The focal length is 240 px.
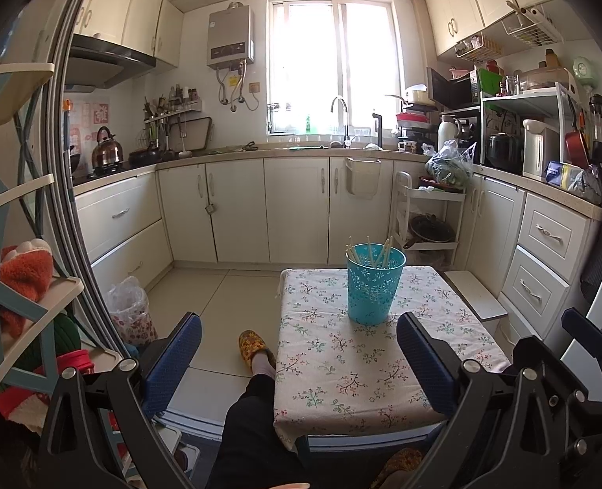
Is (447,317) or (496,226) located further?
(496,226)

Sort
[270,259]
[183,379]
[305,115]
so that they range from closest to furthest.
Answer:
[183,379] < [270,259] < [305,115]

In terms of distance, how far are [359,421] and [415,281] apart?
49.5 centimetres

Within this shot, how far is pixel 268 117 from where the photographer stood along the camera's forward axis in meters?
1.70

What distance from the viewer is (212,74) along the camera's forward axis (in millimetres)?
1514

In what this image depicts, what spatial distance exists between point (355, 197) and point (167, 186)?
1196 mm

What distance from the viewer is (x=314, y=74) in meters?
1.58

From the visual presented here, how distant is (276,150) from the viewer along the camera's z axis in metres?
1.28

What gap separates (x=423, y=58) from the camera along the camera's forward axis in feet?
4.38

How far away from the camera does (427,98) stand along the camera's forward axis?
1274 mm

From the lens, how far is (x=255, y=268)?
1596 mm

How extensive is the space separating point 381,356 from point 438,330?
172 mm

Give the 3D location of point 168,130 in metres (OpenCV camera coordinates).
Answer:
(-1.081, -0.933, 1.607)

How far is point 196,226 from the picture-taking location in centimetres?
149.1

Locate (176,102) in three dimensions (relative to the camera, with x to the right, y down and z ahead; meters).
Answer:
(-1.007, -1.155, 1.533)

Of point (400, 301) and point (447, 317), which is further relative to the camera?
point (400, 301)

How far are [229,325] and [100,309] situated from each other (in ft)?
2.38

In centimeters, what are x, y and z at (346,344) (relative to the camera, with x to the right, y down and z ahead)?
(9.8, 21.2, 47.9)

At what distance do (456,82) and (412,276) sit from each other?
5.142 feet

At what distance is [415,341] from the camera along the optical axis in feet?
0.31

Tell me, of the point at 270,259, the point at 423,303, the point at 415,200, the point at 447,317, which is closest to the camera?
the point at 447,317

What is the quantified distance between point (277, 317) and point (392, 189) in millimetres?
961

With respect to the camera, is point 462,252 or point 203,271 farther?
point 203,271
